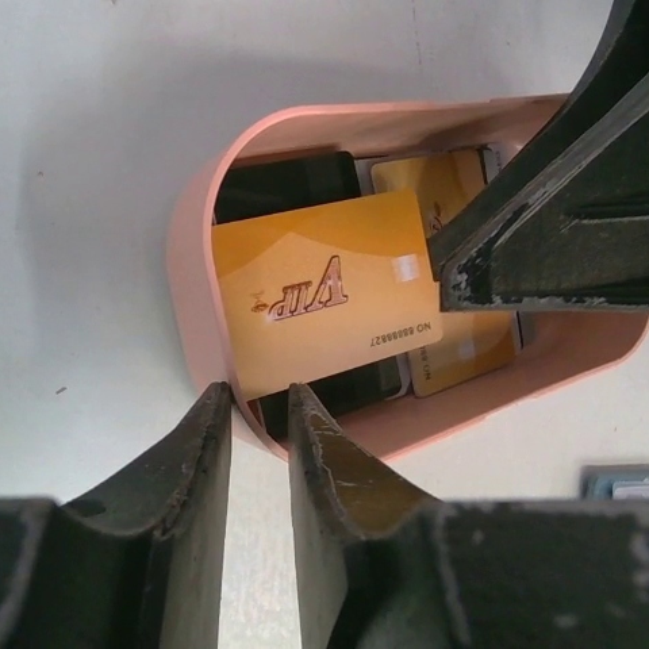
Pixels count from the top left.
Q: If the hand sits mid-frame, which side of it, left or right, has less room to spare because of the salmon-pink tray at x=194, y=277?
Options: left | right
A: left
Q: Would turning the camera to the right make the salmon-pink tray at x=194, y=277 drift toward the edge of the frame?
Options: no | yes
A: yes
